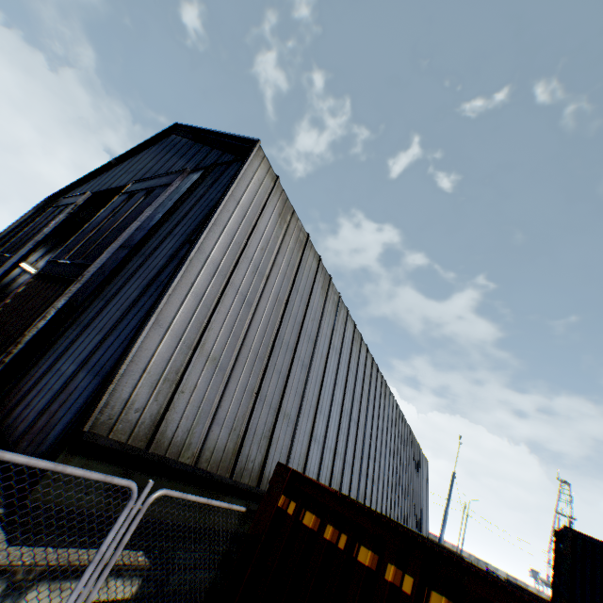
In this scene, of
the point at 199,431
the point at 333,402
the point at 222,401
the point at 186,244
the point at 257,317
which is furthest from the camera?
the point at 333,402

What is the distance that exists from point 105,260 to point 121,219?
112 inches

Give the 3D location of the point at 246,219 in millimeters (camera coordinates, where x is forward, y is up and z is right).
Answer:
(9570, 2617, -1750)

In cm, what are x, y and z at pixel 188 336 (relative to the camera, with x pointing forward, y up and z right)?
(726, -85, -271)

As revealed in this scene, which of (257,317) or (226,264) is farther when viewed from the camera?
(257,317)

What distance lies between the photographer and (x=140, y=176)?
16234mm

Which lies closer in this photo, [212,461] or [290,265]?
[212,461]

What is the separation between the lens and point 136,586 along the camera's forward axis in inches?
211

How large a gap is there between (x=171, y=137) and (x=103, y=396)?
19.1 m

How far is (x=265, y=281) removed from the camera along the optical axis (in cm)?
1027

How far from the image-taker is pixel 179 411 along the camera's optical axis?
6.88m

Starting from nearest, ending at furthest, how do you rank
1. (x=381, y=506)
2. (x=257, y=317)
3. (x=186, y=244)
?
(x=186, y=244) < (x=257, y=317) < (x=381, y=506)

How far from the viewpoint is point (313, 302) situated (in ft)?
44.2

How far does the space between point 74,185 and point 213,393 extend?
79.1 ft

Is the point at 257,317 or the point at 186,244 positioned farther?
the point at 257,317

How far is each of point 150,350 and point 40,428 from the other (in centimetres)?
271

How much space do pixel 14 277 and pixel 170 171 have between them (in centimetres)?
1944

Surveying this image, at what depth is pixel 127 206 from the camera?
13047 millimetres

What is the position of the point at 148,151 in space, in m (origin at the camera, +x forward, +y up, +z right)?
(19.75, 9.84, -10.03)

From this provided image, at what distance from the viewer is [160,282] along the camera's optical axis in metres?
7.93

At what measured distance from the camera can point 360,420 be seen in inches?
713

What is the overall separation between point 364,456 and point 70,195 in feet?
89.0

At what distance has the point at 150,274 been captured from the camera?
8.46 metres
